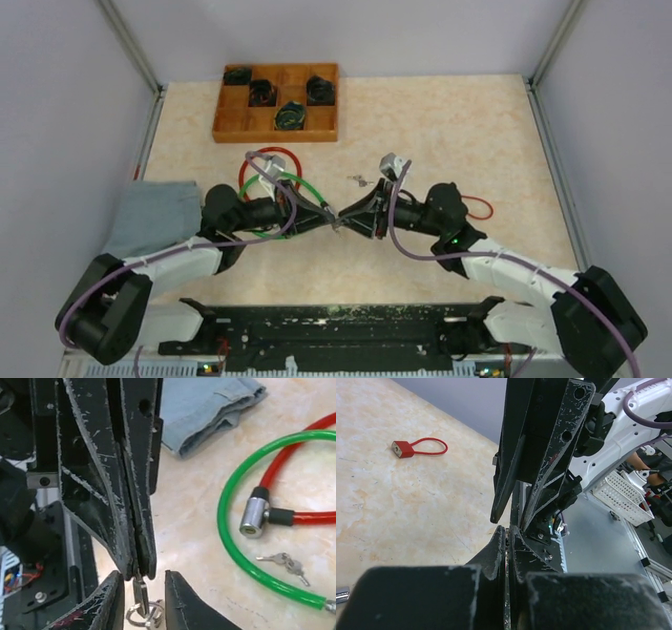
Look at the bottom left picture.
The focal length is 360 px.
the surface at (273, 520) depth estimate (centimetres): 38.6
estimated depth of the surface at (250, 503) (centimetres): 39.7
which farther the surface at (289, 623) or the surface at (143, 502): surface at (289, 623)
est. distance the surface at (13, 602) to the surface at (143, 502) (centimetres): 39.0
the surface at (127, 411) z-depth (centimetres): 17.0
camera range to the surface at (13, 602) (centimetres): 46.7
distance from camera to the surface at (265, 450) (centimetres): 45.6
